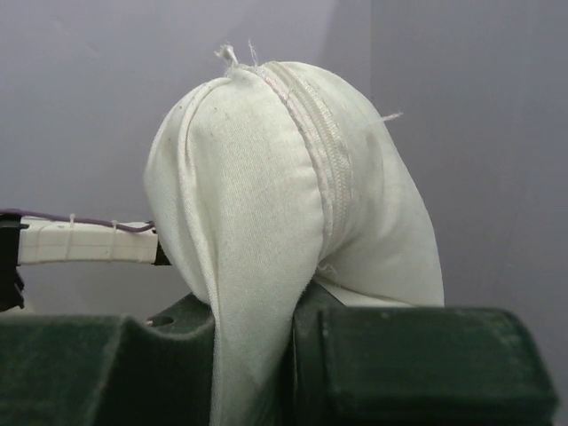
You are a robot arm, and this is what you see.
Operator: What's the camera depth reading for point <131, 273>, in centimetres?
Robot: 85.1
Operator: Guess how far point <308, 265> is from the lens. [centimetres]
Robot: 9.1
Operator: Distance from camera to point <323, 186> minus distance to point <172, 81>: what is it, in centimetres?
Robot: -66.5
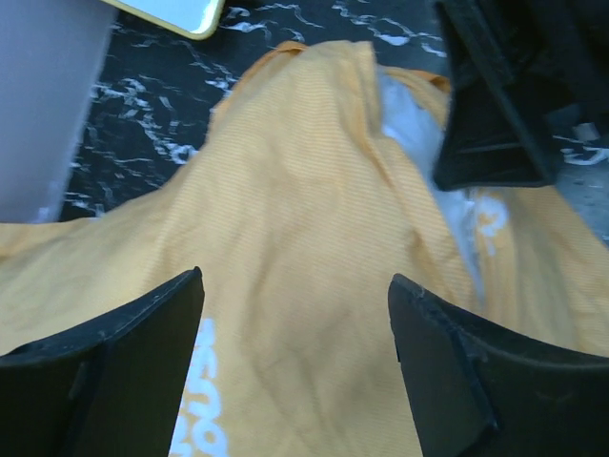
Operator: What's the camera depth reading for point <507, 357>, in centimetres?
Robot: 6.6
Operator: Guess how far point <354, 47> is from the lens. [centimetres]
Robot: 23.9
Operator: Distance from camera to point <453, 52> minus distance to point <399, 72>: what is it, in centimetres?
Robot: -10.7
